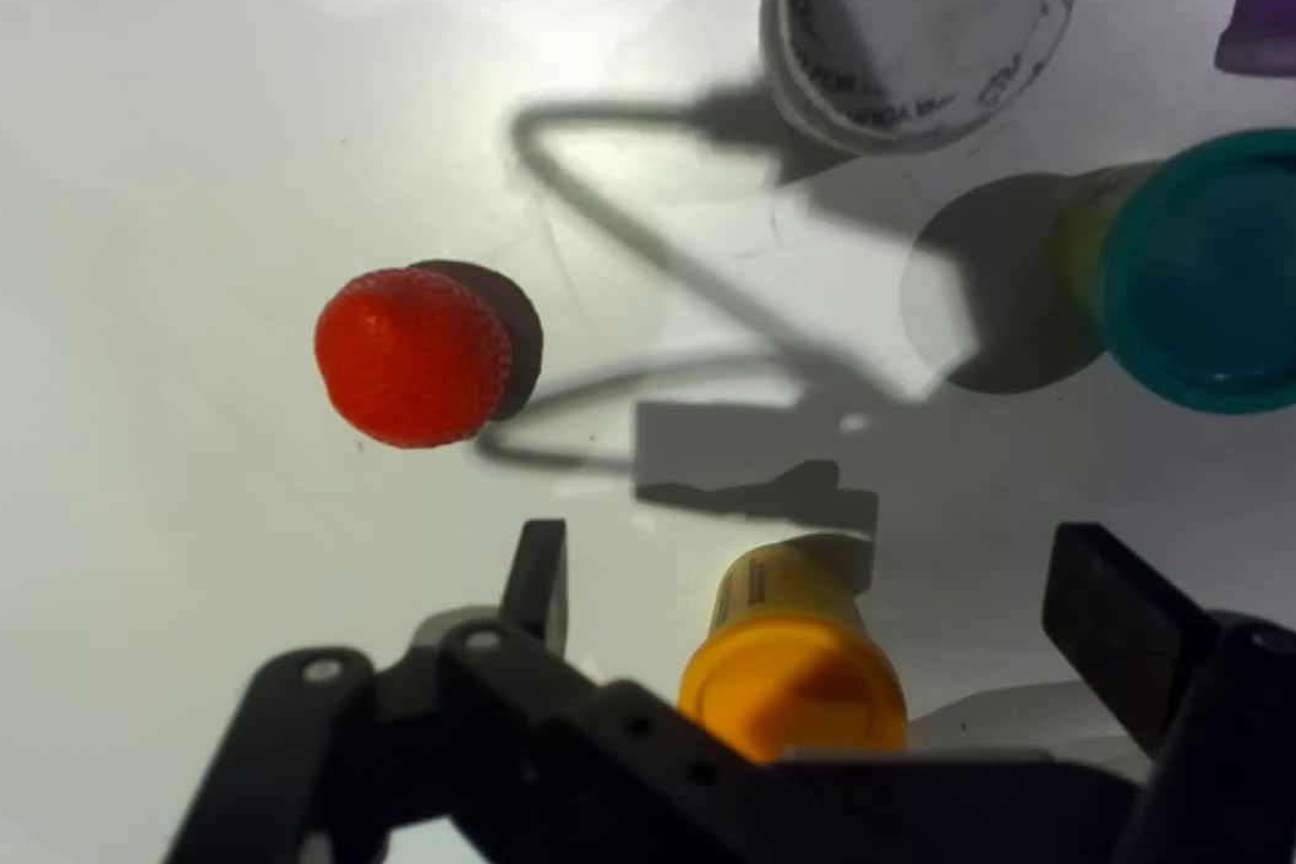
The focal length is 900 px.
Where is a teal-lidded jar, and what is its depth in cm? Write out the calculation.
Location: (1232, 250)
Endpoints: (1206, 143), (1282, 406)
Span in pixels = √((1282 − 1206)² + (406 − 143)²) = 274 px
Actual span ≈ 5.0 cm
Distance = focal length × actual span / span in pixels = 900 × 5.0 / 274 = 16.4 cm
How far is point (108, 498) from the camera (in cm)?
27.0
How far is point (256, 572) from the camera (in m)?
0.271
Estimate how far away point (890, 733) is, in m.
0.177
